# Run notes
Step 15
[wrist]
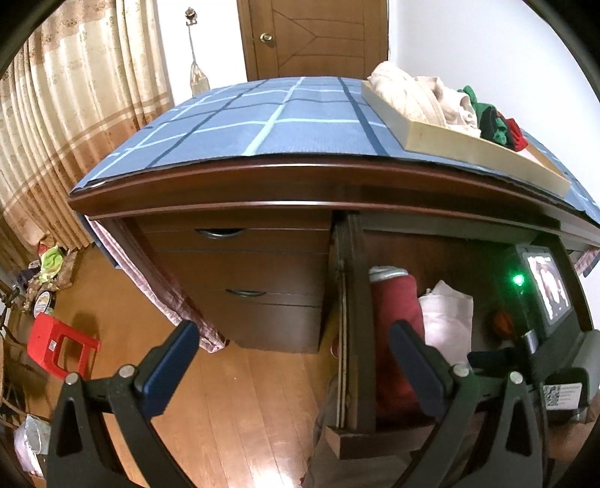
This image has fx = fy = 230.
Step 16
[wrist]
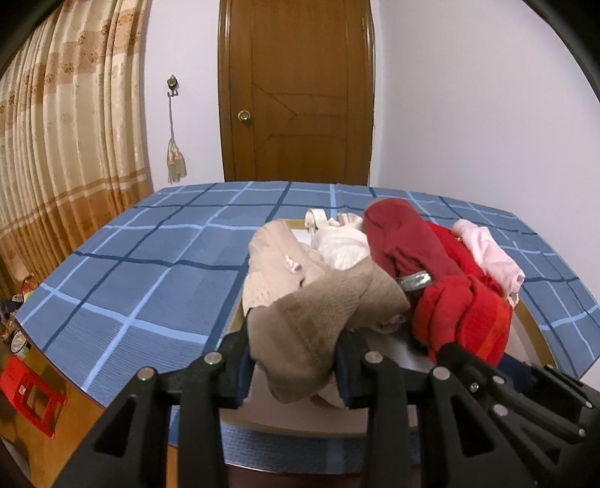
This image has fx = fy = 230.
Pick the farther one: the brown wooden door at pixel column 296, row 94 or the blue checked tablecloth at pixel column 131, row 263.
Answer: brown wooden door
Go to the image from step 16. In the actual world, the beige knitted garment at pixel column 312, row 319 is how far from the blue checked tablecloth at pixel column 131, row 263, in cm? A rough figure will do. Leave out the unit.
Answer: 31
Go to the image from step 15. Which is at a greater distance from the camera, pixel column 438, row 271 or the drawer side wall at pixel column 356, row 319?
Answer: pixel column 438, row 271
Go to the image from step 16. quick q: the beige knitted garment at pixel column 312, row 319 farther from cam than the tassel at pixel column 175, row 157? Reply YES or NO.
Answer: NO.
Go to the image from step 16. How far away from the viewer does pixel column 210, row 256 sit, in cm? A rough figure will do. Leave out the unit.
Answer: 29
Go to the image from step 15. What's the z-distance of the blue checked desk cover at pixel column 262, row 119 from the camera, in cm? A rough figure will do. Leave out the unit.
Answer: 24
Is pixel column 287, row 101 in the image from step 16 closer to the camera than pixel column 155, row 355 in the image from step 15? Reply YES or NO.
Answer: NO.
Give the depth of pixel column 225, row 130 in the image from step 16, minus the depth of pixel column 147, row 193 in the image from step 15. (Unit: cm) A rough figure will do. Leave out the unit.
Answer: 86
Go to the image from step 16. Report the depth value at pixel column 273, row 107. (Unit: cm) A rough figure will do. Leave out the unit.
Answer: 105
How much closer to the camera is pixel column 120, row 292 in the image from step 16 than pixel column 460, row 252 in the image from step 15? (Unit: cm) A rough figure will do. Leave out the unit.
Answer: 6
